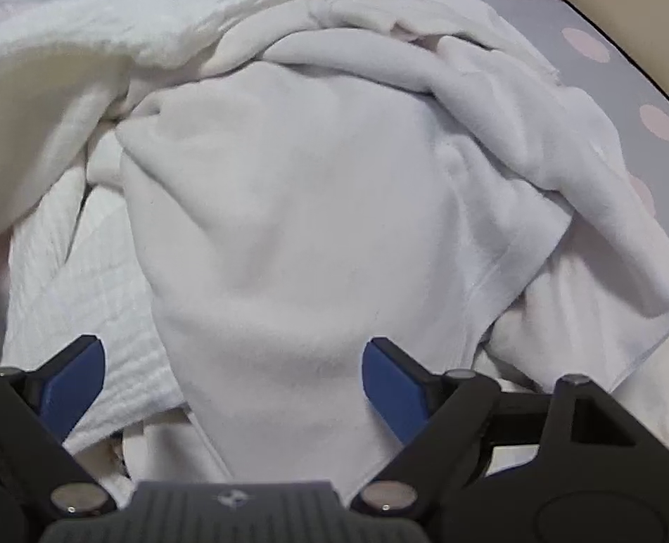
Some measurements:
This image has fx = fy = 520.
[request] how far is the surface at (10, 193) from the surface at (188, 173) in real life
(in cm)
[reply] 11.9 cm
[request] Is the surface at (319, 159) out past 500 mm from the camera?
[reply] No
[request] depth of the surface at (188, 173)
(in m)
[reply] 0.197 m.
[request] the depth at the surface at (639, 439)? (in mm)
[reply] 75 mm.
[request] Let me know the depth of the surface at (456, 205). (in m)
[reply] I'd say 0.195 m.
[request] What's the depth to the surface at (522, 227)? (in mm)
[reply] Approximately 191 mm.
